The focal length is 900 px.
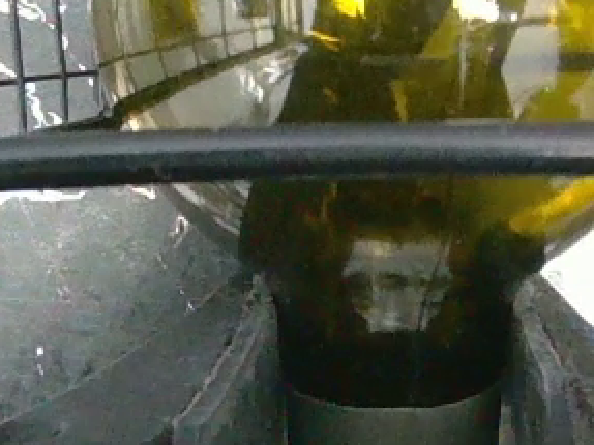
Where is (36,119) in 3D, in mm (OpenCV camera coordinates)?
(-47, -19, 171)

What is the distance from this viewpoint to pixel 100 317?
0.580ft

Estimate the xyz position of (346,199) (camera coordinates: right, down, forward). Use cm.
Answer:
(0.6, -0.3, 10.2)

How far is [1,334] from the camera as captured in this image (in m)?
0.180

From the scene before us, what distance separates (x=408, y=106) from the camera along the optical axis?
9.3 centimetres

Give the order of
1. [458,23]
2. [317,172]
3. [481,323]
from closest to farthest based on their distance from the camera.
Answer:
[317,172]
[458,23]
[481,323]

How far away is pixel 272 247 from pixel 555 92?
39 mm

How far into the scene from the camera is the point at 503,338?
0.376 feet

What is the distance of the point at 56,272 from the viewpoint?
17.6 centimetres

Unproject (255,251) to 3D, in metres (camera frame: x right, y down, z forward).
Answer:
(-0.005, 0.003, 0.114)

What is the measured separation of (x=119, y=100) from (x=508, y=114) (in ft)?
0.158

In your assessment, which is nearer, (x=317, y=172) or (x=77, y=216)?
(x=317, y=172)

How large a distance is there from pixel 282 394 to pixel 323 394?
0.010m

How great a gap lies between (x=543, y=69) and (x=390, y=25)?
17 millimetres

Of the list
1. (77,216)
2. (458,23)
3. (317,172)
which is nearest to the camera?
(317,172)

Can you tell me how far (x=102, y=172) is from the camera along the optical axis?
0.057 m

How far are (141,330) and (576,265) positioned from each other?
0.083 m

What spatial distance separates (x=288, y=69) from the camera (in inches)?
3.76

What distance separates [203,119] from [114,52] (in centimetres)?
1.6

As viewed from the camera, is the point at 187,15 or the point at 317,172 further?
the point at 187,15

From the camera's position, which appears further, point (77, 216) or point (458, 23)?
point (77, 216)

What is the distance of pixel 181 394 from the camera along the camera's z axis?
0.089m

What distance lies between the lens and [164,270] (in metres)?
0.173
